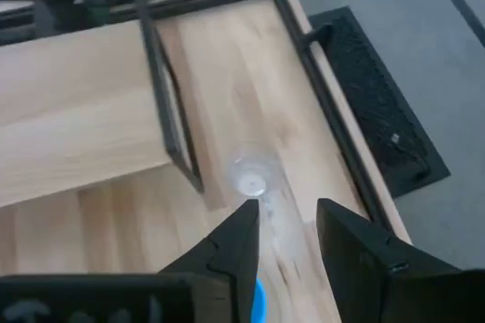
Input: Set the gripper width for the small cup: how wide is it in centimeters? Just the number.
Output: 7.9
Input: Estimate the camera's range to the small cup. Report lengths in centimeters. Just the number.
Output: 46.0
